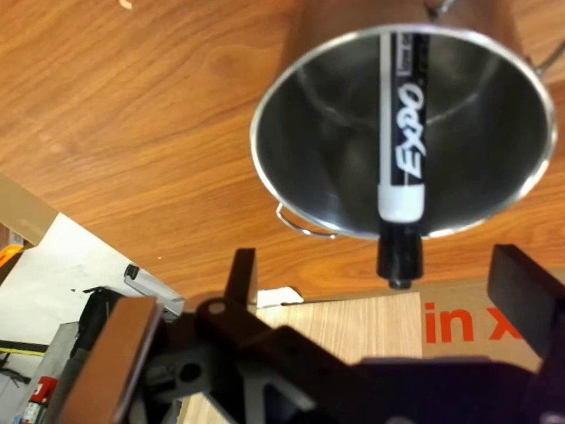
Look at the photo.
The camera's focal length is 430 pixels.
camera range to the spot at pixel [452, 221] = 157 millimetres
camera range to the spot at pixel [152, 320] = 108 millimetres
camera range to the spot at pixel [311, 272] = 349 millimetres
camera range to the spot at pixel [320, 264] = 340 millimetres
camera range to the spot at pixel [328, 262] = 335 millimetres
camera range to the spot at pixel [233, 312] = 113 millimetres
